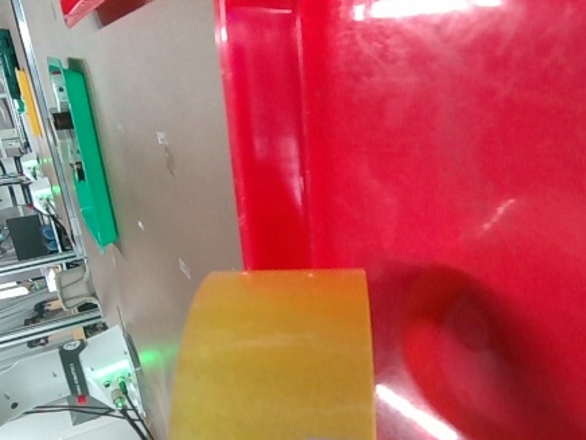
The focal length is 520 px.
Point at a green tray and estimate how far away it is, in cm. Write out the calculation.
Position in the image: (90, 182)
Edge pixels: (66, 68), (105, 245)
Apparent size = √((105 − 66)² + (245 − 68)²) = 181 px
Physical size ≈ 30.0 cm
Distance = focal length × physical size / apparent size = 520 × 30.0 / 181 = 86.2 cm
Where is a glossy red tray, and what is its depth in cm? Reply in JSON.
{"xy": [506, 133], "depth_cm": 14.5}
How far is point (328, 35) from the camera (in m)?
0.21
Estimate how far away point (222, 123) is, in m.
0.34
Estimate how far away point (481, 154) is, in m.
0.15
